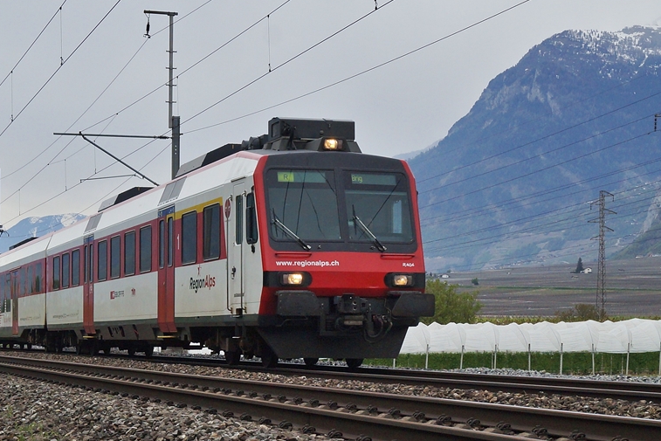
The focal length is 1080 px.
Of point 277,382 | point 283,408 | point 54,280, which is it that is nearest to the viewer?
point 283,408

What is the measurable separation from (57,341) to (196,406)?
68.3 ft

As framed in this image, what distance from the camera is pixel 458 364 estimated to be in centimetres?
3297

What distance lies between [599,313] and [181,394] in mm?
58485

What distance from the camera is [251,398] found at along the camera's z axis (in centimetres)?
1355

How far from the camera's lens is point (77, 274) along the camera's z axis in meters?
28.7

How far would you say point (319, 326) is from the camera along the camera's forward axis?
17.1 m

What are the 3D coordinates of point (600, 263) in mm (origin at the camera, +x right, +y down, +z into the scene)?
(19285, 3057, 77430)

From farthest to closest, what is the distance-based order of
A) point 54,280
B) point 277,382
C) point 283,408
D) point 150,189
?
1. point 54,280
2. point 150,189
3. point 277,382
4. point 283,408

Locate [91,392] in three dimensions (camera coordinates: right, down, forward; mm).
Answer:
(-3552, 2554, 15955)

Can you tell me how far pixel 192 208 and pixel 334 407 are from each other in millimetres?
8262

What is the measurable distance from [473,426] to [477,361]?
905 inches

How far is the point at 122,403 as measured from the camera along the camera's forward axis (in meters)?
13.9

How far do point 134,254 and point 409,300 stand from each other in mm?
8249

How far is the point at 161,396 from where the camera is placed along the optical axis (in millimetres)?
14320

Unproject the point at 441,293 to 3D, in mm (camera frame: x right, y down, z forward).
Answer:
(6760, 4473, 65905)

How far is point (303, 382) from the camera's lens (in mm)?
15830

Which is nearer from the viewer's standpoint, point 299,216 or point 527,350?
point 299,216

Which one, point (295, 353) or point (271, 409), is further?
point (295, 353)

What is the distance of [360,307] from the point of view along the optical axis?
17081mm

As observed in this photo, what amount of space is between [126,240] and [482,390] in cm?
1216

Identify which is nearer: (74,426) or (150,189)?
(74,426)

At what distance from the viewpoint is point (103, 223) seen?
26.7 meters
